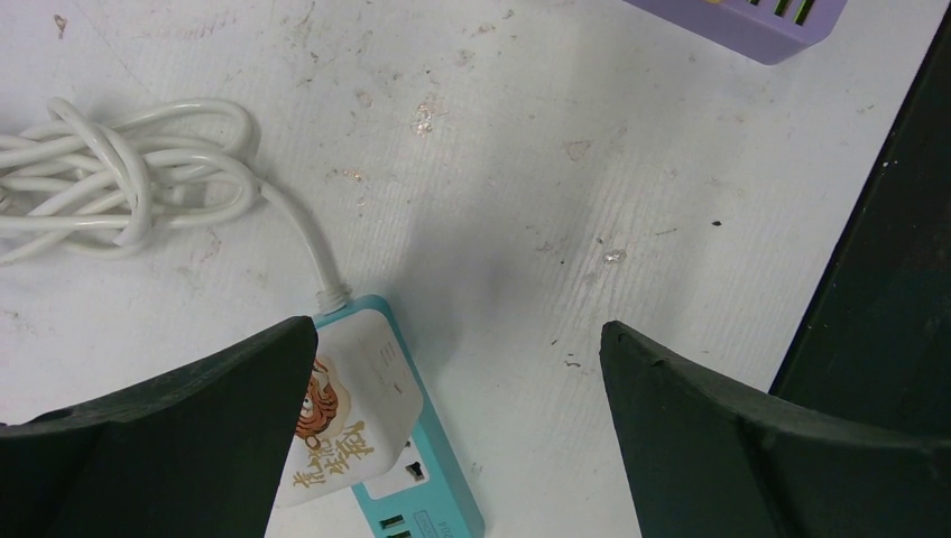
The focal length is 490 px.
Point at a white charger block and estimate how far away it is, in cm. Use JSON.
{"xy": [361, 409], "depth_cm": 17.7}
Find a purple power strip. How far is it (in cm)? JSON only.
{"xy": [767, 28], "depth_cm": 20.9}
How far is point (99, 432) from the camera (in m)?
0.065
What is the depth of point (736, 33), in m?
0.223
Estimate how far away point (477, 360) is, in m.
0.269
